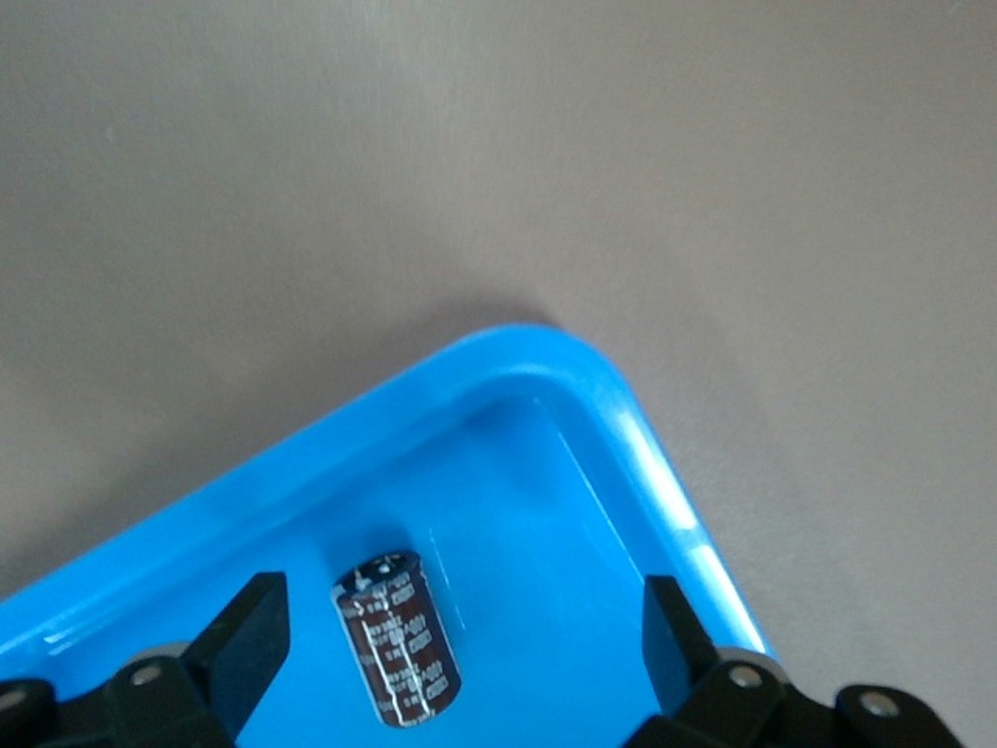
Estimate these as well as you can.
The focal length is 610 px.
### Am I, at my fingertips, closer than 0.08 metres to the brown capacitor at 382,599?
Yes.

